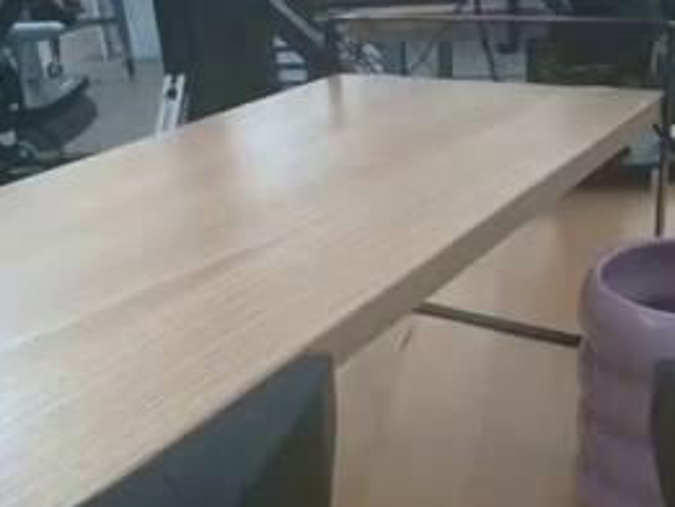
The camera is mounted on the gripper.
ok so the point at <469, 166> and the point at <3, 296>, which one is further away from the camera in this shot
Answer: The point at <469, 166>
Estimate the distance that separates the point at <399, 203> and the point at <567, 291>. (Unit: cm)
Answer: ~28.9 centimetres
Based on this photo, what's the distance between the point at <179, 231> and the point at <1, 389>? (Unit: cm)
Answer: ~9.8 centimetres
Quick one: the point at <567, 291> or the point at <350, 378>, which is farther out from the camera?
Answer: The point at <567, 291>
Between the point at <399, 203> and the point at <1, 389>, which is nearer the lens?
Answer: The point at <1, 389>
